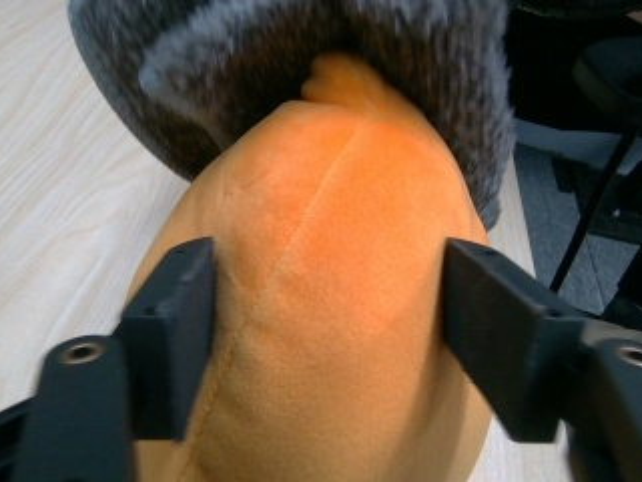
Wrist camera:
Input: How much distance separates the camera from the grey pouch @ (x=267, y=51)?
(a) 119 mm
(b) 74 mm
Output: (a)
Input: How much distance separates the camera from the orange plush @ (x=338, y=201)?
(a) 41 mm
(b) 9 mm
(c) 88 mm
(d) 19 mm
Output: (c)
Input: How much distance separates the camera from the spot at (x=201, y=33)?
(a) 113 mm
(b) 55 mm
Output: (a)
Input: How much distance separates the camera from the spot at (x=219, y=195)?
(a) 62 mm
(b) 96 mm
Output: (b)
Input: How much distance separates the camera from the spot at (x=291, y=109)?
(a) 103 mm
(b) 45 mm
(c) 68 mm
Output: (a)
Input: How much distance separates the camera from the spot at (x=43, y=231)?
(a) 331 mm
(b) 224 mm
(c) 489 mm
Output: (b)
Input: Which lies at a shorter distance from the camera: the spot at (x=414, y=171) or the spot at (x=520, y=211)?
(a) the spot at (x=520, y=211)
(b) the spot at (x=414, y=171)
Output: (b)
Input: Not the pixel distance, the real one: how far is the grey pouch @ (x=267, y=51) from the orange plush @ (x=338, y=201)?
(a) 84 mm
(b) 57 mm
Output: (b)
